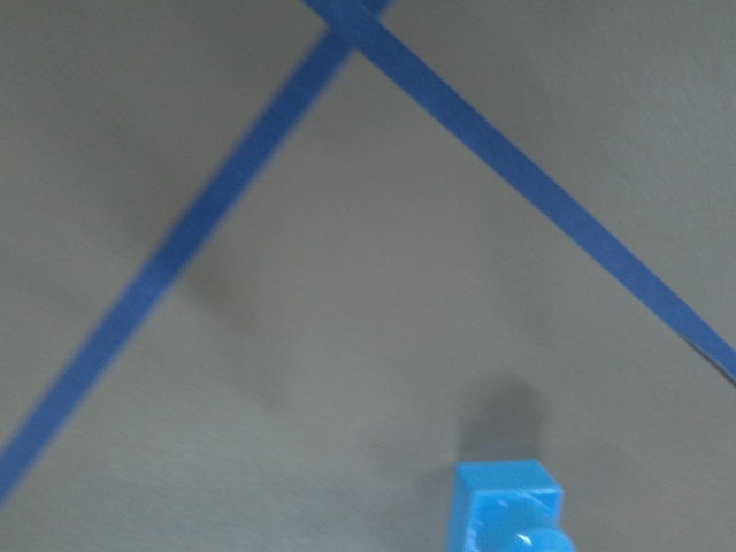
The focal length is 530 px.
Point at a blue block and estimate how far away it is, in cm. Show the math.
Position in the image: (507, 503)
Edges: (452, 506), (560, 506)
Size in the image = 560 - 452 = 108 px
Physical size: about 3.5 cm
Depth = focal length * physical size / size in the image = 530 * 3.5 / 108 = 17.2 cm
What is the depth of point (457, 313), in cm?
17.3
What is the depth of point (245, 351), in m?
0.165
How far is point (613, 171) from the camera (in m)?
0.171
